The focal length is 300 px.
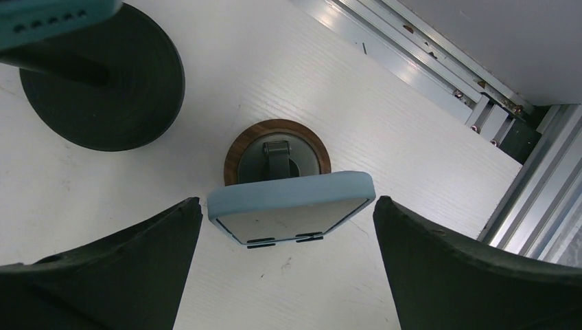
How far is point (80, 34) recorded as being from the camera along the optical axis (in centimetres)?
21.4

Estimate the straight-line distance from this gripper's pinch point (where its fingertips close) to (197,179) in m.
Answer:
0.14

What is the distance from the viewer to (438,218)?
0.966 ft

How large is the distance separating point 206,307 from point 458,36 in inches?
14.68

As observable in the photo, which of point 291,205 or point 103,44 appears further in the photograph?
point 103,44

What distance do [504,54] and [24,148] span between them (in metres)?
0.45

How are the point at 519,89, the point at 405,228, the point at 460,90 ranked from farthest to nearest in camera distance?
the point at 519,89
the point at 460,90
the point at 405,228

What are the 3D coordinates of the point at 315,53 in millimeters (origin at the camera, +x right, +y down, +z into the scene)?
(24, -94, 257)

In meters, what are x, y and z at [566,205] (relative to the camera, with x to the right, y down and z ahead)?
(0.307, 0.048, 0.318)

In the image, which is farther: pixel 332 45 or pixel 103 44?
pixel 332 45

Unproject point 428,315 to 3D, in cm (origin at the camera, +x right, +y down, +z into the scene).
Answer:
(4.4, 4.9, 9.1)

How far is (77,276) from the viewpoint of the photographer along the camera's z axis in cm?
6.3

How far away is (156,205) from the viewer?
0.26 metres

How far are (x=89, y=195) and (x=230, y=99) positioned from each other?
5.79 inches

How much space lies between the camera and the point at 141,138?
237 millimetres

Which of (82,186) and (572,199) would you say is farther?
(572,199)

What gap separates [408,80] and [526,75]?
0.13 meters

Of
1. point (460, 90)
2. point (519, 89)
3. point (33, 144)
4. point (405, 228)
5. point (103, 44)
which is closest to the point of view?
point (405, 228)

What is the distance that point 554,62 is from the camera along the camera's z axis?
0.883ft

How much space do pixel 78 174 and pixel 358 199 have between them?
0.789ft

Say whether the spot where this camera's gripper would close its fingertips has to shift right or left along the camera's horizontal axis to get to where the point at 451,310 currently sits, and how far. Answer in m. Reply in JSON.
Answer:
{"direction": "right", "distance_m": 0.046}

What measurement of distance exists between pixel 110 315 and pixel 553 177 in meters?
0.41

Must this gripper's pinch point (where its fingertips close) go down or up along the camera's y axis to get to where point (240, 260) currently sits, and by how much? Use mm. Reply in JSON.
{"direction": "down", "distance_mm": 75}

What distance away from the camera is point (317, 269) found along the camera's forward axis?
0.29 meters

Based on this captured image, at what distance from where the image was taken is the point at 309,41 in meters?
0.26

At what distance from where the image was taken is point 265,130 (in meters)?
0.25

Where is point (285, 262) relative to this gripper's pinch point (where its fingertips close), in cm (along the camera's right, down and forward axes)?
(-0.1, 7.9, 13.5)
